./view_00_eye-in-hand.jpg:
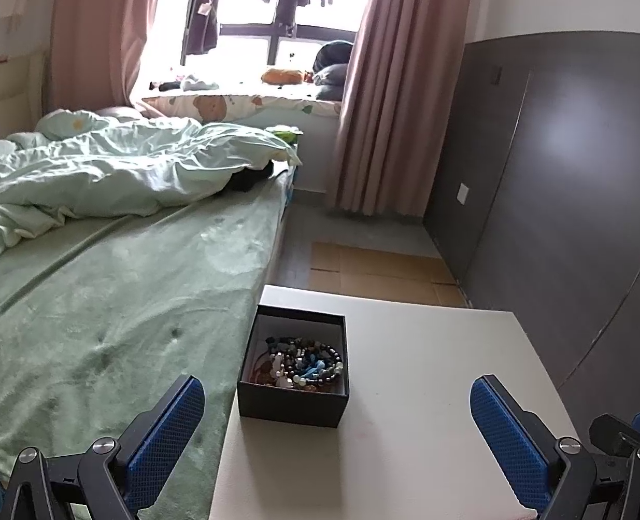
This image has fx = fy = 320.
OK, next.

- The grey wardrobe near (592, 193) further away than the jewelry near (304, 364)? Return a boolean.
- true
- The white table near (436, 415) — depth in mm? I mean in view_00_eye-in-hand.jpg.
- 306 mm
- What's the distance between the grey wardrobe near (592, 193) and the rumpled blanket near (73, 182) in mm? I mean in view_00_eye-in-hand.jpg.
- 1277 mm
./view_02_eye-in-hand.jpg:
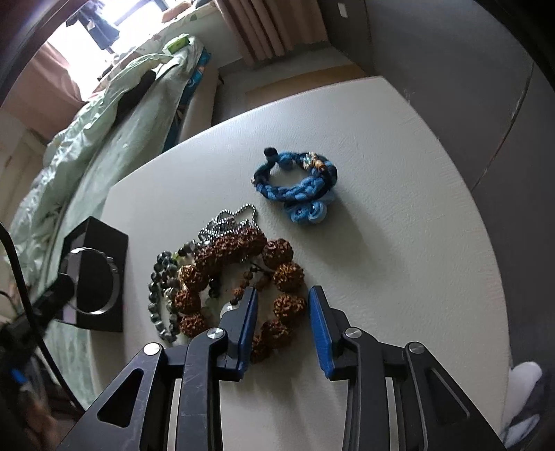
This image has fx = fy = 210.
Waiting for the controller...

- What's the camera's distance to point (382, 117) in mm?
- 146 mm
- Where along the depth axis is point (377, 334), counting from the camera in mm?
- 101 mm
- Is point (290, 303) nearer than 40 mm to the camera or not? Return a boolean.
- false
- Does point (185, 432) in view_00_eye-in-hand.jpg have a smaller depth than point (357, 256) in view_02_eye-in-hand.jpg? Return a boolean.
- true
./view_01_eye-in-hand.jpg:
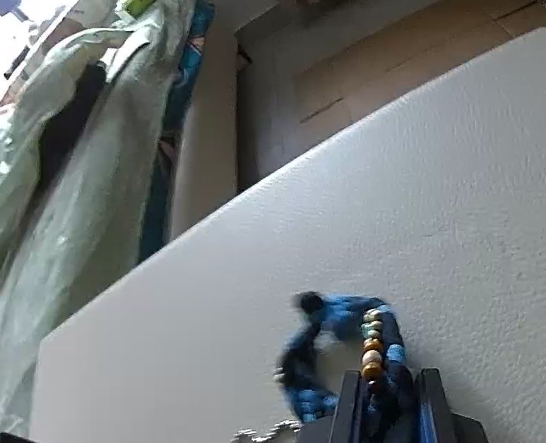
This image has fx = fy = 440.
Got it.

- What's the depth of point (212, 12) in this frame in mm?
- 1281 mm
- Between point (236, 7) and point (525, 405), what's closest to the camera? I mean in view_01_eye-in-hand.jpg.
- point (525, 405)
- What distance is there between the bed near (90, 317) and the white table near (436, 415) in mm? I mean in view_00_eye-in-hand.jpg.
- 459 mm
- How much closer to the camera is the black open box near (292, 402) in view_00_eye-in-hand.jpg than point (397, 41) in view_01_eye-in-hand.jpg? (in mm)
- 753 mm
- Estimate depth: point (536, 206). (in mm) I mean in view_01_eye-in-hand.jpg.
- 122 mm
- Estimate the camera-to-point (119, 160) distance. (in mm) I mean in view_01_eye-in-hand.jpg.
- 590 mm
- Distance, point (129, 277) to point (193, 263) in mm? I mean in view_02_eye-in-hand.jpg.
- 94 mm
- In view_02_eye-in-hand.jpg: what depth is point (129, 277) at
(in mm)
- 179 mm
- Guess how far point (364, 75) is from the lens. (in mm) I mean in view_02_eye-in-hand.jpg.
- 782 mm
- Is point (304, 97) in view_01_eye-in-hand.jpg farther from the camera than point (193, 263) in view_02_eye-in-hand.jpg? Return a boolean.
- true
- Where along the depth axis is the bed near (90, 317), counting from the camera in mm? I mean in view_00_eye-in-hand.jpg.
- 350 mm
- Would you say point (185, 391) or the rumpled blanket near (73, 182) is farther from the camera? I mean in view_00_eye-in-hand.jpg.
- the rumpled blanket near (73, 182)
